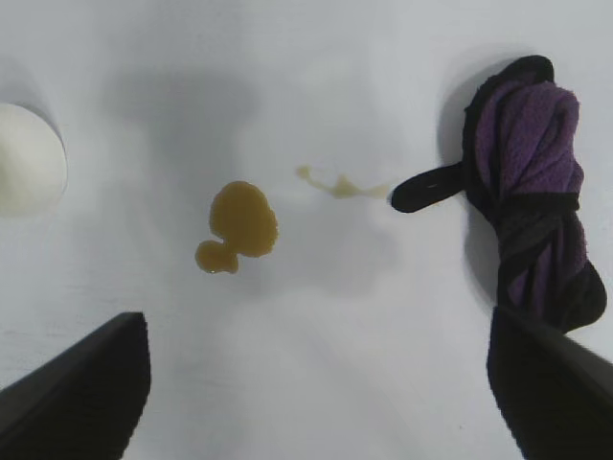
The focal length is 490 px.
From the viewpoint of this photo, the spot at pixel (87, 407) is 9 cm away.
From where the picture was taken, the spot at pixel (512, 333) is about 11 cm away.
The camera is separated from the spot at pixel (65, 397) by 8 cm.
The spot at pixel (518, 353) has a depth from the camera of 11 cm.
The distance from the camera to the spot at pixel (567, 377) is 9 cm.
